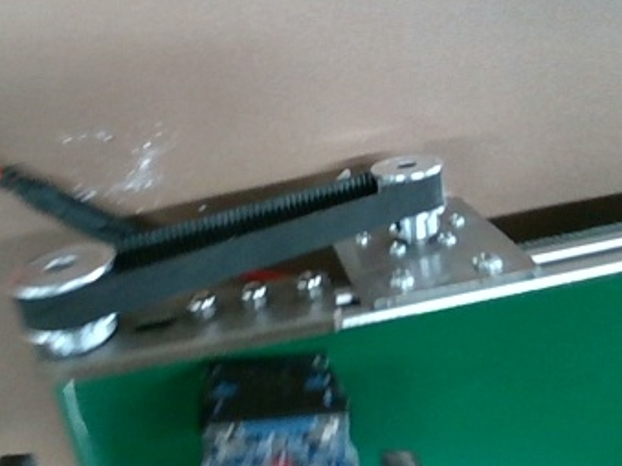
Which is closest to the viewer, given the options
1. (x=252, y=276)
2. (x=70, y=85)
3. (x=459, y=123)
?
(x=252, y=276)

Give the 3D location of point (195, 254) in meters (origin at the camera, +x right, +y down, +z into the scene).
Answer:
(-0.030, 0.005, 0.183)

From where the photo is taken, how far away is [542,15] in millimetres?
238

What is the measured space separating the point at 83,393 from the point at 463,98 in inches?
6.04

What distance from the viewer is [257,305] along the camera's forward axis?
19.1 cm

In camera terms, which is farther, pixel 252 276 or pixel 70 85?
pixel 70 85

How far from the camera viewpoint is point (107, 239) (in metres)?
0.23

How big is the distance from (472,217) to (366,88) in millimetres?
54

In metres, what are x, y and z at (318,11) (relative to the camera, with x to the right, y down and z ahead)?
(0.002, -0.070, 0.225)

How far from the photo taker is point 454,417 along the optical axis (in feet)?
0.67

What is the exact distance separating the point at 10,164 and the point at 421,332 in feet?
0.46

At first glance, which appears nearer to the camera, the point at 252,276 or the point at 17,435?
the point at 252,276

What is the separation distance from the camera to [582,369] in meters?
0.21

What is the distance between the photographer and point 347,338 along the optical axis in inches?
7.46

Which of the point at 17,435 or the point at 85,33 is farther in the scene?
the point at 17,435

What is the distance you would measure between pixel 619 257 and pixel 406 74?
0.09 m

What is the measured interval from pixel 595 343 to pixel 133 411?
0.419ft

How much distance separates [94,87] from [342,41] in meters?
0.08

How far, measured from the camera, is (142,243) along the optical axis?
19.8 centimetres

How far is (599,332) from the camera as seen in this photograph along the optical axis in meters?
0.20

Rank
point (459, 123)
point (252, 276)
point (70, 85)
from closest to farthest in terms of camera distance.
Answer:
1. point (252, 276)
2. point (70, 85)
3. point (459, 123)

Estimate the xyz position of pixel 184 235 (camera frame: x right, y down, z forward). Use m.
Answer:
(-0.036, 0.001, 0.201)

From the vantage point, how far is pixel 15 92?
216mm
